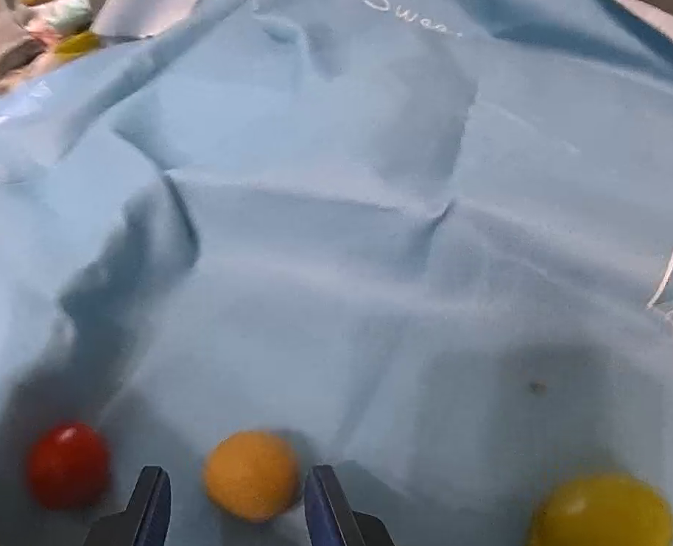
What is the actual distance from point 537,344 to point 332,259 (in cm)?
7.9

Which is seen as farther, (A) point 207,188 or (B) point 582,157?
(B) point 582,157

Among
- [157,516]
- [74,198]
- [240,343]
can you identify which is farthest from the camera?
[74,198]

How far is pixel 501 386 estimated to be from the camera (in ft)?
0.45

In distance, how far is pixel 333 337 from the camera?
154 millimetres

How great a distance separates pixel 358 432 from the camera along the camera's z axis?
0.13m

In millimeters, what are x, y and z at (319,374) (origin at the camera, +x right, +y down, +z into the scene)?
(-5, 33, 145)

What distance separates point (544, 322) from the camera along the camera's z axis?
146 millimetres

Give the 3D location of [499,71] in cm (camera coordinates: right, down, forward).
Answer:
(11.6, -13.9, 27.5)

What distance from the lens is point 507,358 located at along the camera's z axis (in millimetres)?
144

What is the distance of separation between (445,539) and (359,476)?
3.2 centimetres

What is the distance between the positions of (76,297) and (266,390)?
2.89 inches

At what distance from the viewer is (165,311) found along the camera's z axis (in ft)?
0.54

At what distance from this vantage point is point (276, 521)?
115 mm

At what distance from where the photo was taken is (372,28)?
324 mm

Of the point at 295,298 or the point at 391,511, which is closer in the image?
the point at 391,511

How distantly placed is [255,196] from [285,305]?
1.66 inches

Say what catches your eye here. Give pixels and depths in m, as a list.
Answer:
- cloth (388, 224): 0.154 m
- red fruit (67, 463): 0.110 m
- yellow fruit (601, 535): 0.082 m
